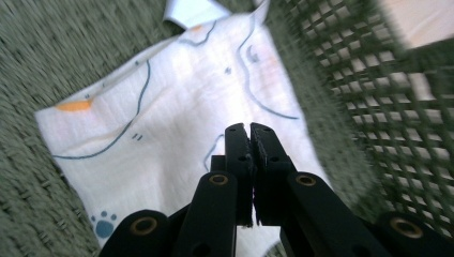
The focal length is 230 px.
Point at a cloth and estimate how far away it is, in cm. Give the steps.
Position in the image: (133, 132)
Endpoints: (66, 175), (293, 92)
Size in pixels = sqrt((293 - 66)^2 + (175 - 92)^2) = 242 px
Actual size: about 14.9 cm
Distance = focal length * actual size / size in pixels = 230 * 14.9 / 242 = 14.2 cm
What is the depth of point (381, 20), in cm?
12.6
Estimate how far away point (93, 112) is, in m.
0.12
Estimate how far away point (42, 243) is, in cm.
13.3
